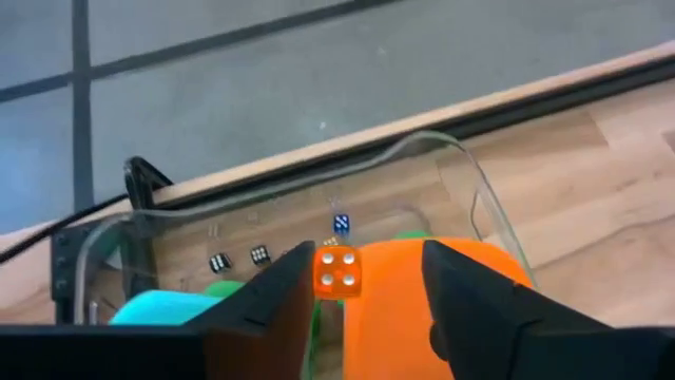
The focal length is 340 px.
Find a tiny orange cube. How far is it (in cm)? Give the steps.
Position in the image: (338, 270)
Edges: (336, 245), (336, 300)
Span in the image = 300 - 245 = 55 px
Physical span ≈ 1.6 cm
Distance from the camera = focal length × physical span / span in the image = 340 × 1.6 / 55 = 9.9 cm
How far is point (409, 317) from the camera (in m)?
0.135
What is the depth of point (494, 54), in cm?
142.5
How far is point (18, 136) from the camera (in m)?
1.354
